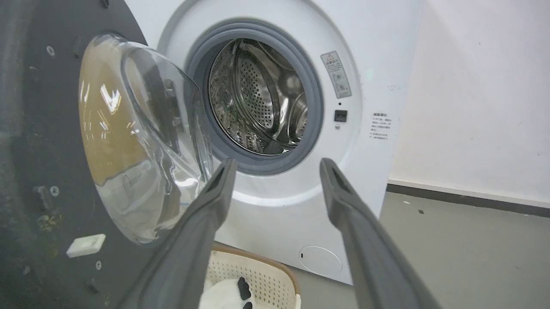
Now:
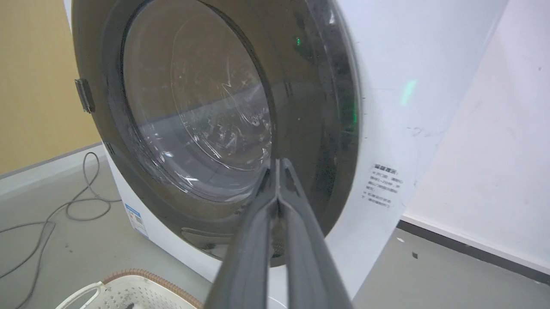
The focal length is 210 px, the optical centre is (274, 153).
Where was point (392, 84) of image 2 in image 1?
[373, 64]
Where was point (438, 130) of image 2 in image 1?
[403, 84]
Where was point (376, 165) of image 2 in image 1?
[374, 114]
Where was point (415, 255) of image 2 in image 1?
[421, 212]
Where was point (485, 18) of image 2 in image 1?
[412, 22]
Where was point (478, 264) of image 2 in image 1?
[475, 210]
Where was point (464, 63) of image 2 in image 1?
[408, 46]
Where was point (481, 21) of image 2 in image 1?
[411, 24]
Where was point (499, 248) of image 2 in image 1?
[489, 192]
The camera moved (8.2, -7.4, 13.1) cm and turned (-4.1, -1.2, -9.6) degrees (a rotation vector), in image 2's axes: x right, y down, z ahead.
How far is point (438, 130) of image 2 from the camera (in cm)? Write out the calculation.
Match in image 1: (403, 84)
Lens distortion: small
Without the rotation = (403, 84) rotated by (4.1, 1.2, 9.6) degrees = (424, 90)
Disparity in y = 90 - 130 = -40 px
Pixels from centre = 90 - 153 = -63 px
Depth = (focal length · move down - pixels from centre · move ahead) / disparity = (210 · (-7.4) - (-63) · 13.1) / (-40) = (-1554 - (-825.3)) / (-40) = -728.7 / (-40) = 18.2 cm
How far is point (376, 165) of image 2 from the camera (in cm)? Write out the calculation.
Match in image 1: (374, 114)
Lens distortion: small
Without the rotation = (374, 114) rotated by (4.1, 1.2, 9.6) degrees = (387, 116)
Disparity in y = 116 - 165 = -49 px
Pixels from centre = 116 - 153 = -37 px
Depth = (focal length · move down - pixels from centre · move ahead) / disparity = (210 · (-7.4) - (-37) · 13.1) / (-49) = (-1554 - (-484.7)) / (-49) = -1069.3 / (-49) = 21.8 cm
